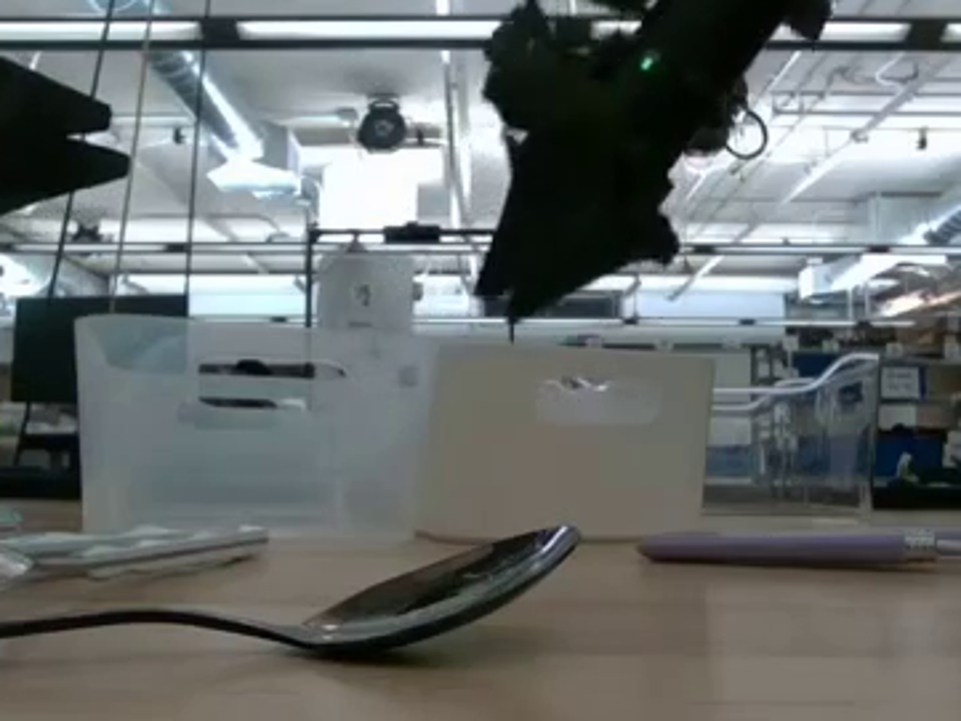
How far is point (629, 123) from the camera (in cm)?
41.2
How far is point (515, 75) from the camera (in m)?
0.363
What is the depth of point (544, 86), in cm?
35.7
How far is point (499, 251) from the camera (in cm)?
42.3
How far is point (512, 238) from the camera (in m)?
0.418
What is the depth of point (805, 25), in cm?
42.9
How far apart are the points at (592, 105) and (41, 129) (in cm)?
23.1
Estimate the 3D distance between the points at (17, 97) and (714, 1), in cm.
31.3
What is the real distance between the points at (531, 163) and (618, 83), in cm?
5.9
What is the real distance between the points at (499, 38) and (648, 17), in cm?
7.3
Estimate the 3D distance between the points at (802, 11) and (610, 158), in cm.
13.6
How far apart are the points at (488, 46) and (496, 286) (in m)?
0.121
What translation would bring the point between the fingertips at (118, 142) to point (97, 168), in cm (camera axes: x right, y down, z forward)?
-1.7, 0.8, 1.7
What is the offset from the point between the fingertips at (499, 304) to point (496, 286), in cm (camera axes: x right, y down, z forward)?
-0.2, -0.7, -2.5
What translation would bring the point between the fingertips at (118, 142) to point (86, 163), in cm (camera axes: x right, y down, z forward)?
-2.3, 0.6, 1.7
